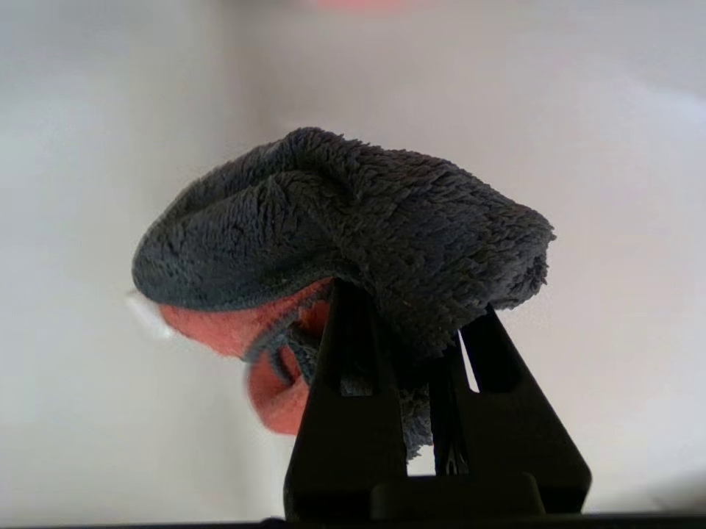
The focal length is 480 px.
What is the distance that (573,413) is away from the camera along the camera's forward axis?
0.312 metres

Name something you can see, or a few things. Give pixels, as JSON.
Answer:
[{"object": "towel", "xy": [350, 235]}]

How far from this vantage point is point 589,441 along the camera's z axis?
31.8 cm

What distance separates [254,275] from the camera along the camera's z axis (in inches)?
5.86

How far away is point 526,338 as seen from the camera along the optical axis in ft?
0.991

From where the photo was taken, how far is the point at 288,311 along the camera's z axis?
0.514 ft
